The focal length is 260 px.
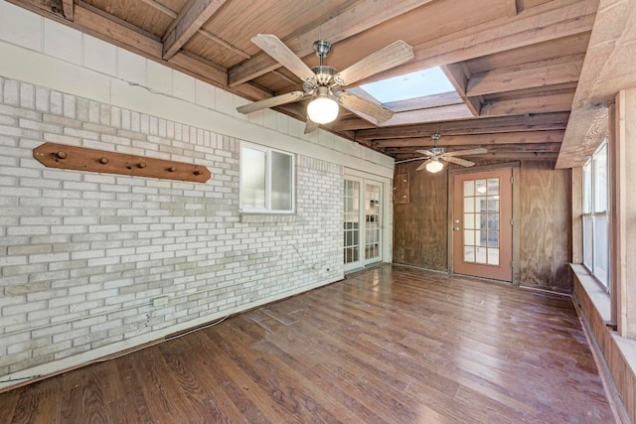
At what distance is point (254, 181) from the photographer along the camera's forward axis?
3627 mm

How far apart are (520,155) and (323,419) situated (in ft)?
17.5

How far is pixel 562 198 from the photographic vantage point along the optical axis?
14.7 ft

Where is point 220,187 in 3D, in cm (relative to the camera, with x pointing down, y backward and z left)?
(-30, -314, 120)

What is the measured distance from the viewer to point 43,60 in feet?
6.68

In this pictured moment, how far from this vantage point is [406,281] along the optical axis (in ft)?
16.2

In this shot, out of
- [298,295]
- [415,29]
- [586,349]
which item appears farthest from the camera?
[298,295]

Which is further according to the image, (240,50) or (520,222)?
(520,222)

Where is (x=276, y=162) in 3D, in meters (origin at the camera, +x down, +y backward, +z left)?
(-0.76, -3.92, 0.63)

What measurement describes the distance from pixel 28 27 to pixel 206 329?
3.07m

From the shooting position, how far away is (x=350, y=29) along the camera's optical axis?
1.95m

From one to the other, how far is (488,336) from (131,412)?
3.27m

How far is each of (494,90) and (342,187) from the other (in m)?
2.85

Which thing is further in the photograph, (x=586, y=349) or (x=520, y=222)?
(x=520, y=222)

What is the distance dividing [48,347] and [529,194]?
6.82 meters

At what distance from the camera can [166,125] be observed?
2.70m

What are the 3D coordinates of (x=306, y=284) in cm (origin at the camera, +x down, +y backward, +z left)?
(122, -429, 19)

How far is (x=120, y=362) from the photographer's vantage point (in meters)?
2.25

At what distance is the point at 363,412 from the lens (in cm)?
171

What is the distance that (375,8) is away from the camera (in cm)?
179

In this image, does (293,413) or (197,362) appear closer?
(293,413)

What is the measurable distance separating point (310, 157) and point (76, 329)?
3493 mm

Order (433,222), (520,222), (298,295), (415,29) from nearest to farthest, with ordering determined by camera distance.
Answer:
(415,29) < (298,295) < (520,222) < (433,222)
